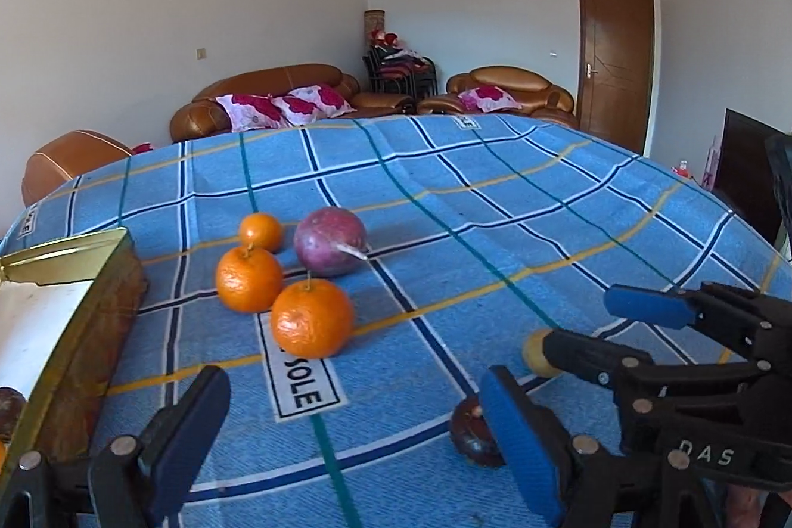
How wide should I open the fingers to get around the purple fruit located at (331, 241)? ~5 cm
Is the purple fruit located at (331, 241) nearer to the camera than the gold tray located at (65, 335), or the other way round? the gold tray
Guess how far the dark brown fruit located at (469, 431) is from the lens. ~14 cm
